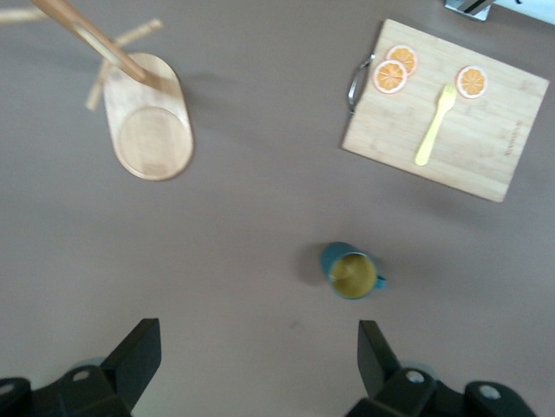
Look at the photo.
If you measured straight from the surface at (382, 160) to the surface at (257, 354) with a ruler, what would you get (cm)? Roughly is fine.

~44 centimetres

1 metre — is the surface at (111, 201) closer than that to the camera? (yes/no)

Yes.

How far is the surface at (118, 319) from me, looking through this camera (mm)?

The camera is 638 millimetres from the surface at (118, 319).

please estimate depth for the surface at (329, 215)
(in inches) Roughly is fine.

About 25 inches from the camera.

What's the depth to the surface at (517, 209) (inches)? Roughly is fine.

26 inches.

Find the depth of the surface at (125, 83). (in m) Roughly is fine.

Looks like 0.58 metres.

